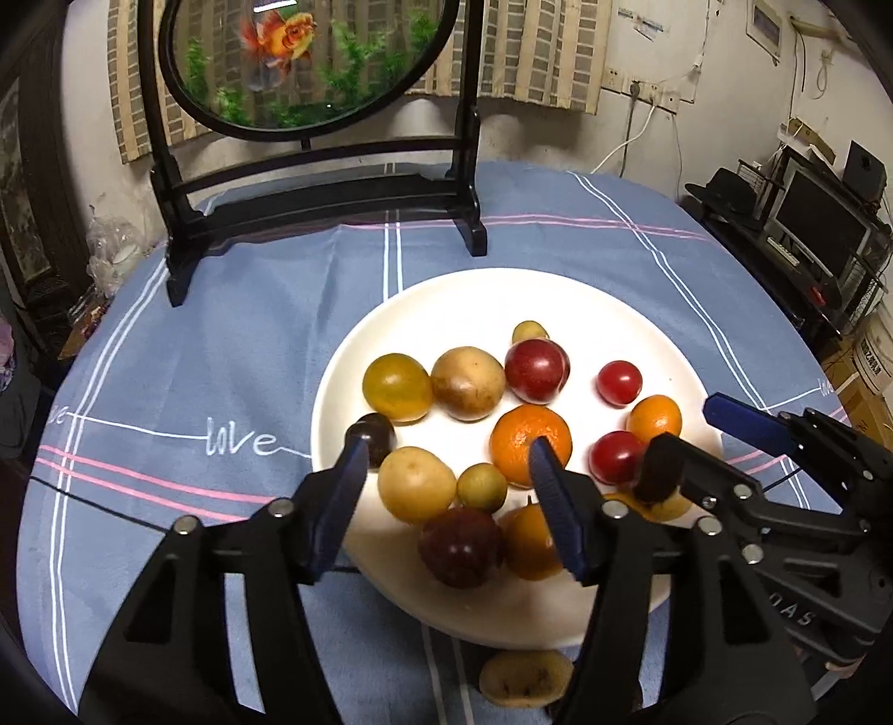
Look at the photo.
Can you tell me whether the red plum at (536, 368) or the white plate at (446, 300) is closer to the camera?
It looks like the red plum is nearer.
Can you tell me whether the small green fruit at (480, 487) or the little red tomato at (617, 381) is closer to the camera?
It looks like the small green fruit is nearer.
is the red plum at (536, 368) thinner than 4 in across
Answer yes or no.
yes
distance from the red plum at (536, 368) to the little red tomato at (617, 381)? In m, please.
I'd say 0.062 m.
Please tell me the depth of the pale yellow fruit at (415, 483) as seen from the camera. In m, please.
About 0.149 m.
